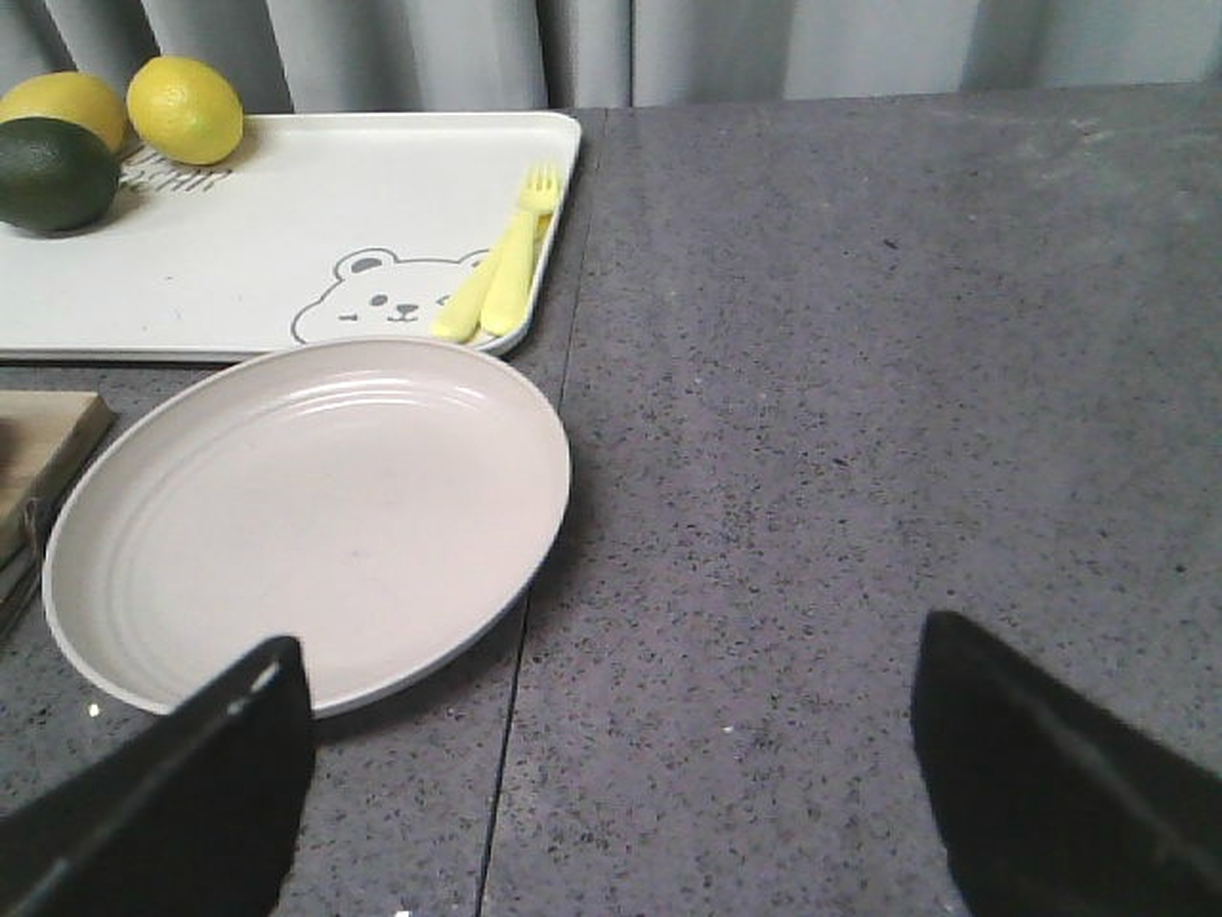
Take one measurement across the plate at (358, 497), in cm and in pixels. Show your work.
Actual span ≈ 19.4 cm
Edge pixels: (56, 527), (556, 527)
Span in the image = 556 − 56 = 500 px
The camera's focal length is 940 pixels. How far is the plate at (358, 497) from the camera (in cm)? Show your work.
Depth = focal length × actual span / span in the image = 940 × 19.4 / 500 = 36.5 cm
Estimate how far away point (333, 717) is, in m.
0.323
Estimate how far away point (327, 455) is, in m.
0.419
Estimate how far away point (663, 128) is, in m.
0.646
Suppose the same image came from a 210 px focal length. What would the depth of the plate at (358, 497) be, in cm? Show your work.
Depth = focal length × actual span / span in the image = 210 × 19.4 / 500 = 8.1 cm
